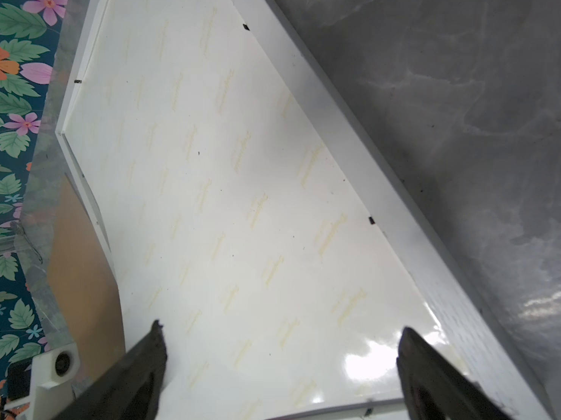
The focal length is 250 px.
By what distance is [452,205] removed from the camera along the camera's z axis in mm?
138

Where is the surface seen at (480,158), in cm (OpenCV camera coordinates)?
(10.0, -2.5, 12.7)

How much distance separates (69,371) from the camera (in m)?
0.259

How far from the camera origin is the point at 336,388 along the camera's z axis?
0.182 meters

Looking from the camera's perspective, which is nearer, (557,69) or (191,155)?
(557,69)

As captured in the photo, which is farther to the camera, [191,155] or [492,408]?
[191,155]

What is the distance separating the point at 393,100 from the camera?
0.143 m

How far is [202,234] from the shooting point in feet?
0.742

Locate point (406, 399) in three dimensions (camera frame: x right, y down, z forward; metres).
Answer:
(0.042, 0.060, 0.089)

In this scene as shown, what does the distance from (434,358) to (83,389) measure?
2.454 feet

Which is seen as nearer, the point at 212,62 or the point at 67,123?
the point at 212,62

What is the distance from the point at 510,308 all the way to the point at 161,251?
0.275 metres

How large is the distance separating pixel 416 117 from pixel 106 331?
0.534 meters

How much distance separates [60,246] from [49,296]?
0.198 meters

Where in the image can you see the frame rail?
(352,154)

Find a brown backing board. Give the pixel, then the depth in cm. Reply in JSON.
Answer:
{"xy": [81, 271], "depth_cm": 46.3}

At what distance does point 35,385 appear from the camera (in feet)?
0.794

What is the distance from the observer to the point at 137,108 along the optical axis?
249 millimetres

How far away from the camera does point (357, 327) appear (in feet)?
0.559
